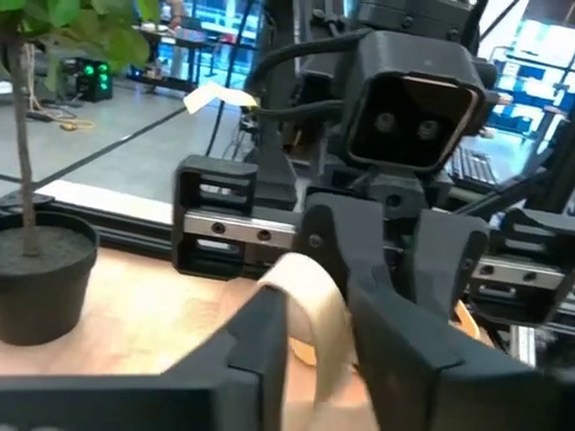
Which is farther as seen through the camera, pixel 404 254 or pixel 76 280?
pixel 76 280

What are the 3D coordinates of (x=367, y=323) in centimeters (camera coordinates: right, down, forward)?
(1.8, 2.4, 8.7)

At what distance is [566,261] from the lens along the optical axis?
0.176 meters

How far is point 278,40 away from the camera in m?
0.457

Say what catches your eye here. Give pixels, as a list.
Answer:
- tan rubber band (314,298)

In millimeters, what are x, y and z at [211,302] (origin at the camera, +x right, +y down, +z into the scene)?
(-98, 112, 495)

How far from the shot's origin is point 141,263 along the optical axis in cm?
53.5

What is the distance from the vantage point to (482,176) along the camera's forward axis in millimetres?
974

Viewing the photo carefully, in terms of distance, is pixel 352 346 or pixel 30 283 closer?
pixel 352 346

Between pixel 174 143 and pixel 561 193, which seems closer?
pixel 561 193

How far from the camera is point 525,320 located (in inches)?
7.62

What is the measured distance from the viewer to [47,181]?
99.74 inches

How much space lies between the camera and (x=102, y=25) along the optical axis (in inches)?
11.57

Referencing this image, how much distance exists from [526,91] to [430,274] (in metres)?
5.314

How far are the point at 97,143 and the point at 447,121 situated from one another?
3.705 metres

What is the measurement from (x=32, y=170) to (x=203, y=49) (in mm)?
2747

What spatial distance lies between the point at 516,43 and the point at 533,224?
526.1 centimetres

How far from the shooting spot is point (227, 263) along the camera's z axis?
0.190 m
